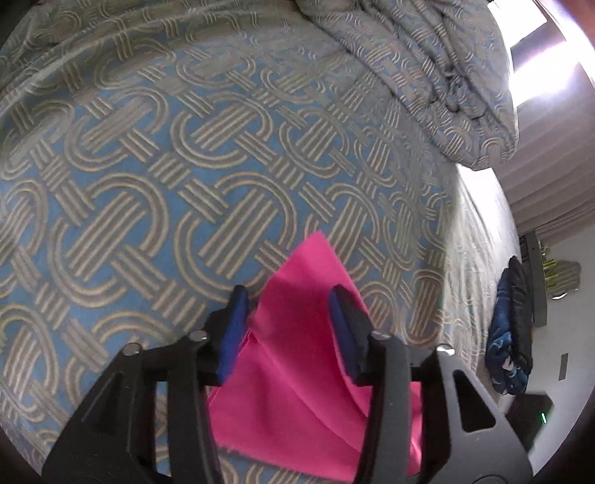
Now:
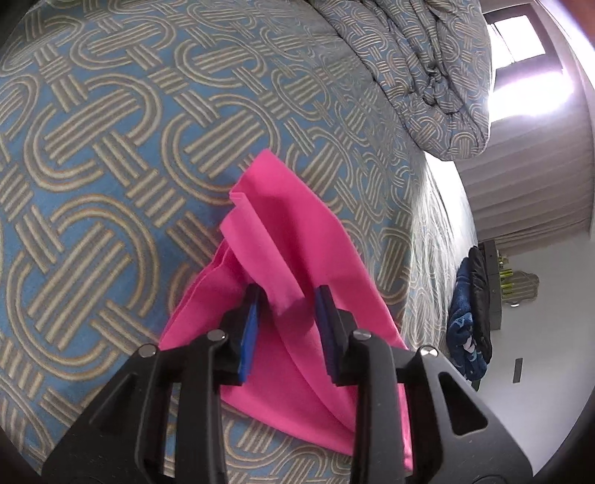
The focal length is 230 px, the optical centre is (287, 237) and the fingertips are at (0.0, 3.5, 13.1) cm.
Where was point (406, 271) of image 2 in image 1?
[439, 314]
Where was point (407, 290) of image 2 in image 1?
[441, 329]
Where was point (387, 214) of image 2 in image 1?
[419, 255]
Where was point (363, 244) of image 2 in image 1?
[392, 300]
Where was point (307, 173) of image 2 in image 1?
[329, 243]
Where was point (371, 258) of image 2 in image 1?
[402, 310]
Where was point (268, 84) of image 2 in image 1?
[277, 147]
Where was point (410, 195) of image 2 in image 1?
[443, 225]
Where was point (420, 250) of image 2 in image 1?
[456, 280]
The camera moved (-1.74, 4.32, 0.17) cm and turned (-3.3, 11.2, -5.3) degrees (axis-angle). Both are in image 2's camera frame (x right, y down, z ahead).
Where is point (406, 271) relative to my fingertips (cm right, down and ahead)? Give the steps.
In image 1: (439, 314)
Lens distortion: too large to triangulate
Depth ≈ 21.8 cm
Right of the camera ≈ 12.6 cm
Down from the camera ≈ 3.7 cm
Offset = (right, down, depth) - fingertips = (12.6, 3.7, 21.8) - (0.0, 3.5, 13.1) = (12.6, 0.2, 8.7) cm
Would closing now pinch that exact spot? no
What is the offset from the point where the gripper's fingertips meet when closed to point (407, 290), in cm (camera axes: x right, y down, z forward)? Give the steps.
In image 1: (441, 329)
Lens distortion: too large to triangulate
Depth ≈ 21.3 cm
Right of the camera ≈ 12.7 cm
Down from the camera ≈ 5.6 cm
Offset = (right, down, depth) - fingertips = (12.7, 5.6, 21.3) - (0.0, 3.5, 13.1) = (12.7, 2.1, 8.2) cm
Would closing now pinch that exact spot? no
